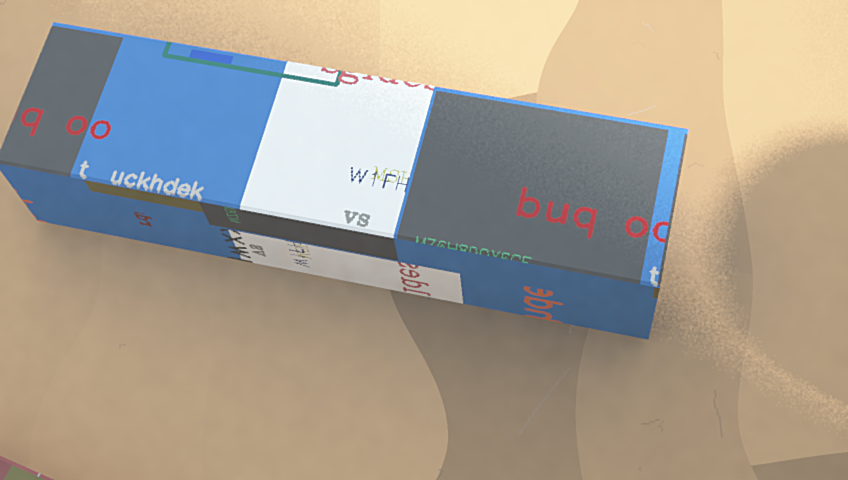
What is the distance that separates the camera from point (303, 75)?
370 mm

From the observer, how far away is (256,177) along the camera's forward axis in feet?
1.17

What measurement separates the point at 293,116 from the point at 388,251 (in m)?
0.04

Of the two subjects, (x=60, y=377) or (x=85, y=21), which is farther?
(x=85, y=21)

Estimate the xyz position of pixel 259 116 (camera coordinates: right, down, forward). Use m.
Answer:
(-0.044, -0.033, 0.366)

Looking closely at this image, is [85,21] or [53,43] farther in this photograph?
[85,21]

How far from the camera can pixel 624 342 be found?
0.37 metres

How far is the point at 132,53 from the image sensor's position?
37.7cm

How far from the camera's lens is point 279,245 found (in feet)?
1.22

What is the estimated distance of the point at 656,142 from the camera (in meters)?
0.35

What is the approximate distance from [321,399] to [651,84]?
0.14 metres

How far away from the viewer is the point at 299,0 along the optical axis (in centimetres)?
42.6

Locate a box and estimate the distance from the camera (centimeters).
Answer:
[349, 176], 35.6 centimeters

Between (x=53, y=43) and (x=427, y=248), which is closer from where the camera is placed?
(x=427, y=248)

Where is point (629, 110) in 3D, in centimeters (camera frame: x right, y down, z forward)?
(6.1, -3.8, 40.1)

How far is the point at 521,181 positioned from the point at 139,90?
10.8cm

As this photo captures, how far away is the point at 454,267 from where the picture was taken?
356mm

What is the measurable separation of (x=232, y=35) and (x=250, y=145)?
73 millimetres
